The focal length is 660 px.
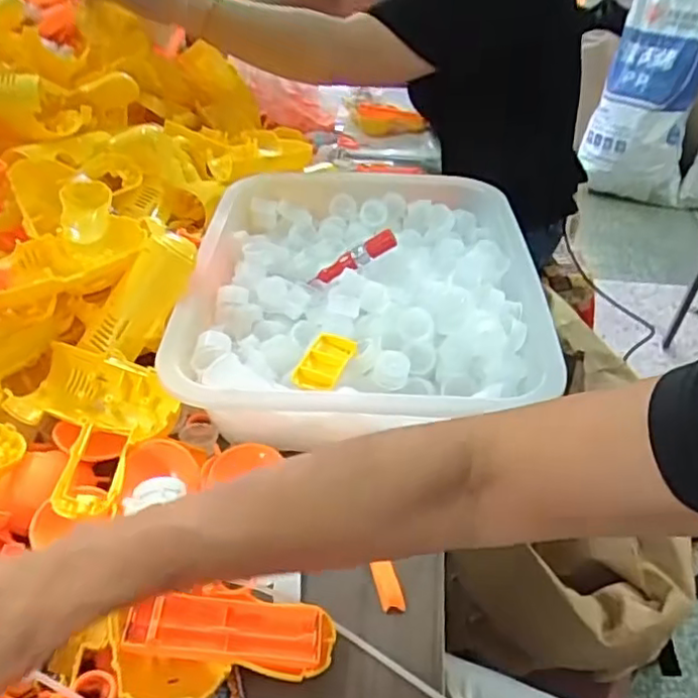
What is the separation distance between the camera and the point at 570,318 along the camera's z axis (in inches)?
34.03

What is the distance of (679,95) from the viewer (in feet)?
6.888

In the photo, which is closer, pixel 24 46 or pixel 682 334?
pixel 24 46

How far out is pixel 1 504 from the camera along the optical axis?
0.454 m

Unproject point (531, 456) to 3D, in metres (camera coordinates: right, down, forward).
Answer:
(0.088, 0.052, 0.317)

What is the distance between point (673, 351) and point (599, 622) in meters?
1.329

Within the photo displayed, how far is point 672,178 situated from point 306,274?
206.1cm

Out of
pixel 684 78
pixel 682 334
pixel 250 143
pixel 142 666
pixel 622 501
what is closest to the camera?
pixel 622 501

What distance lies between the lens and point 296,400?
443 millimetres

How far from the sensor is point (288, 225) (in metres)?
0.705

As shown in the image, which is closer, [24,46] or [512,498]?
[512,498]

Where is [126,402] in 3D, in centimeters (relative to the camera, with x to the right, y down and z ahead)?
(-17.6, 4.3, 51.9)

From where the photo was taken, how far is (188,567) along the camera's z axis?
0.980 ft

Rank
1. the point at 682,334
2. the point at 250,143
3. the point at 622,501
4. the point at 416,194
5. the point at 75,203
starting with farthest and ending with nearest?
the point at 682,334
the point at 250,143
the point at 416,194
the point at 75,203
the point at 622,501

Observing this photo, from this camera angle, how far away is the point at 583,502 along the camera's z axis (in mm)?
308

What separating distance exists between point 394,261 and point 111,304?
0.249 meters

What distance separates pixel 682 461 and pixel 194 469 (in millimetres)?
323

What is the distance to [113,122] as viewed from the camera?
2.644 ft

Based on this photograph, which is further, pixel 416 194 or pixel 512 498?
pixel 416 194

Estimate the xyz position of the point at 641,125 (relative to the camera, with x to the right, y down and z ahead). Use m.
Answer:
(0.974, -0.745, 2.191)

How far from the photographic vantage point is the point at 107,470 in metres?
0.492

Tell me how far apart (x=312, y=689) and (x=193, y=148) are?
621 mm

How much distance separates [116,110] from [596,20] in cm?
200.8
